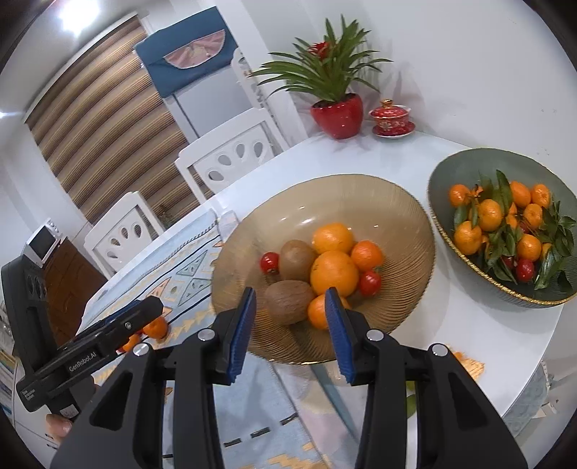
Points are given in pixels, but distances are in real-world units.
The distance of point (288, 253) from point (442, 324) is about 20.4 cm.
The distance of point (251, 175) from point (215, 237) is about 28.1 cm.
The distance of point (288, 284) from point (439, 141) is about 49.0 cm.
Of point (439, 141) and point (442, 324), the camera is closer to point (442, 324).
Of the pair point (288, 253) and point (251, 175), the one farther out is point (251, 175).
The estimated depth of point (288, 284) from the camera is 25.0 cm.
Point (215, 237) and point (269, 100) differ in depth, and the closer of them is point (215, 237).
